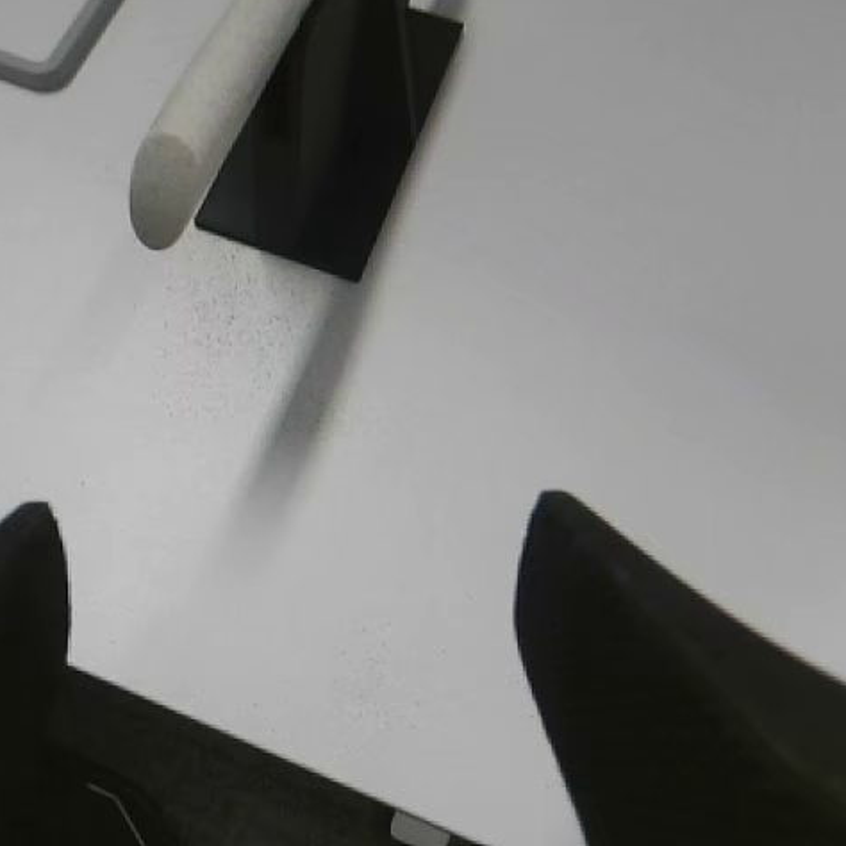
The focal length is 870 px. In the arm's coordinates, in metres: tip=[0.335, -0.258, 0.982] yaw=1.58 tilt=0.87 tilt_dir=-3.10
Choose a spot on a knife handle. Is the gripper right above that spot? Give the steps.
Knife handle: pixel (207, 111)
Spot straight below the gripper: (308, 709)
Error right in the picture ≈ -0.024 m
Error up in the picture ≈ 0.133 m
Picture right, in the arm's axes = (cos(yaw), sin(yaw)) = (cos(1.58), sin(1.58)) = (-0.009, 1.000)
Picture up, in the arm's axes = (-sin(yaw), cos(yaw)) = (-1.000, -0.009)
Move = error right × picture right + error up × picture up = -0.024 × (-0.009, 1.000) + 0.133 × (-1.000, -0.009) = (-0.133, -0.025) m
Target = tip + move = (0.335, -0.258) + (-0.133, -0.025) = (0.202, -0.283) m
Distance to move = √((-0.133)² + (-0.025)²) = 0.135 m
Lined up (within 0.02 m)? 0.135 ≥ 0.02, so no
